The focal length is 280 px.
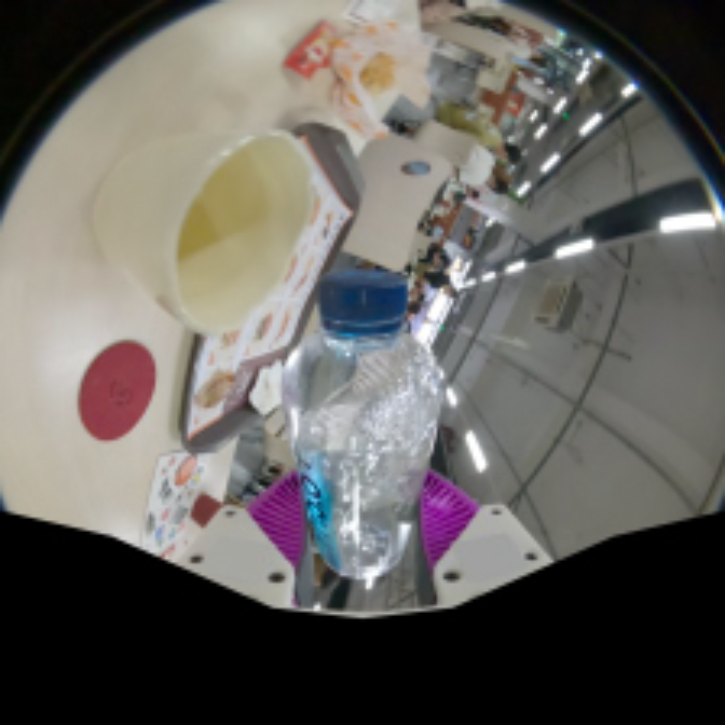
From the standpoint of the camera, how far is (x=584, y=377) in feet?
9.772

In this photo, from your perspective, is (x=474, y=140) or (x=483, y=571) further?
(x=474, y=140)

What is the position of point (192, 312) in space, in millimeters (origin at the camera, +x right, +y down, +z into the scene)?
(-67, -19, 95)

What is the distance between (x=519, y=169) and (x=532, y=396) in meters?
5.857

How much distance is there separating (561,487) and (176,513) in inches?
150.61

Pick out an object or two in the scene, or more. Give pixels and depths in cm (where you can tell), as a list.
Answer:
- wide white bowl (228,215): 13.3 cm
- pale table (82,292)
- blue cap (364,309): 7.6 cm
- dark red round coaster (124,380): 16.1 cm
- clear plastic water bottle (364,422)

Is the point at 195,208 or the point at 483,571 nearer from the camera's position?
the point at 483,571

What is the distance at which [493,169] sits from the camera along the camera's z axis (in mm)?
1588

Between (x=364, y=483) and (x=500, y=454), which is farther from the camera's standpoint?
(x=500, y=454)

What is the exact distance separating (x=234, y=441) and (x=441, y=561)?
499 millimetres

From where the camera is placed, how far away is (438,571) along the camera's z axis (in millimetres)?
62

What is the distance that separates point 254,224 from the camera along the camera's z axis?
0.448 feet

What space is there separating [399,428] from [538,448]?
4382 mm

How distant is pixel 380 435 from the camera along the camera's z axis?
0.077 meters

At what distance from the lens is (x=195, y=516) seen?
369 mm

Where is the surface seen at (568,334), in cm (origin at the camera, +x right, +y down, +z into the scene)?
(319.5, -40.9, 356.6)

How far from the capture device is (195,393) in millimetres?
277

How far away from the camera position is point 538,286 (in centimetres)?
474.7
